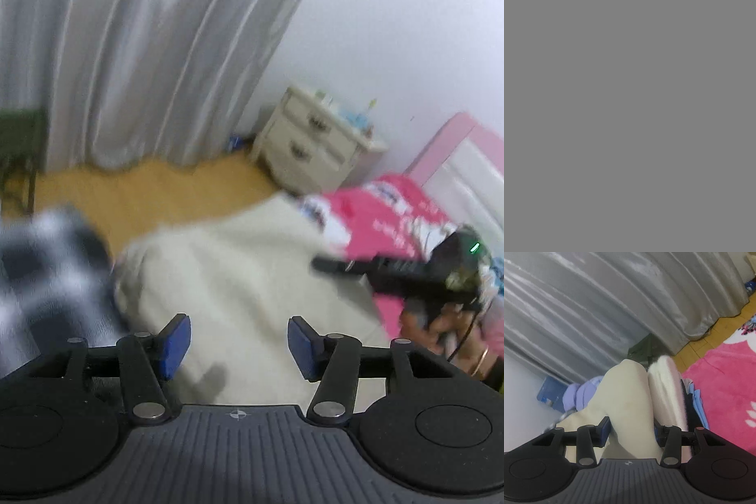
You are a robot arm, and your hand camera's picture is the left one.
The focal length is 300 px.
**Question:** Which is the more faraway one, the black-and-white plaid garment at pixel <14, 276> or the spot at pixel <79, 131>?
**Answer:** the spot at pixel <79, 131>

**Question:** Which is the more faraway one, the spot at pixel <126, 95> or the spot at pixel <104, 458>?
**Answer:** the spot at pixel <126, 95>

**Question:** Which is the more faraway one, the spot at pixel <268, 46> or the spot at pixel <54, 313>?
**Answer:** the spot at pixel <268, 46>

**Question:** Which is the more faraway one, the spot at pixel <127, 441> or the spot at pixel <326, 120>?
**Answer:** the spot at pixel <326, 120>

